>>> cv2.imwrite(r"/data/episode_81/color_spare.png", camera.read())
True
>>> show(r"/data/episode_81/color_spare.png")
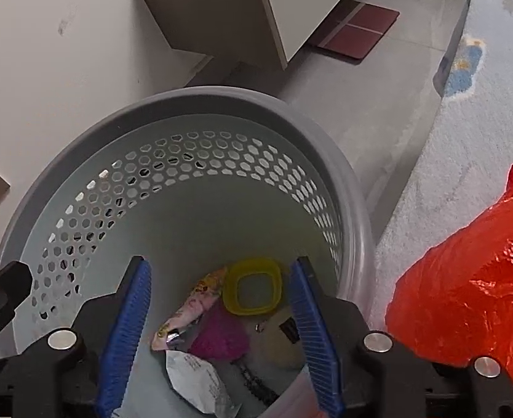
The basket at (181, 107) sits 27.3 centimetres from the camera.
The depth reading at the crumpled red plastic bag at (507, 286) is 8.2 centimetres.
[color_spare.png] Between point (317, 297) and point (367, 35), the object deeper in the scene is point (367, 35).
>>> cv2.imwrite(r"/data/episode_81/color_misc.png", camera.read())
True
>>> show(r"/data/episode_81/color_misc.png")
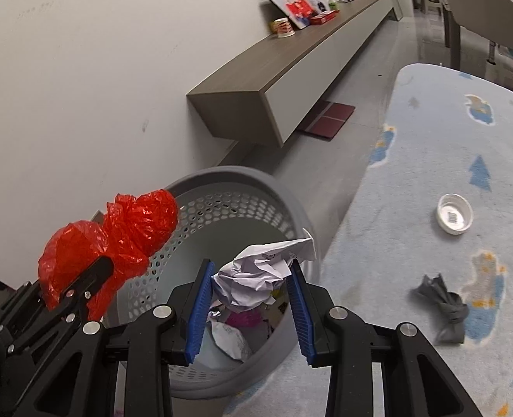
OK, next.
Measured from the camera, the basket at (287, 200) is 22.4 centimetres away.
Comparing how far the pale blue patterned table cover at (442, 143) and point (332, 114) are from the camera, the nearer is the pale blue patterned table cover at (442, 143).
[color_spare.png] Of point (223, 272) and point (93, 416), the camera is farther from point (223, 272).
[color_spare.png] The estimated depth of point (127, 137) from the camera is 29.1 centimetres.
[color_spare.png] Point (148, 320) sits 40.3 centimetres from the camera.
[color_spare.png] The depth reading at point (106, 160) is 29.6 centimetres.
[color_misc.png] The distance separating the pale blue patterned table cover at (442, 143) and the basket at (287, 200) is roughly 21.6 centimetres.
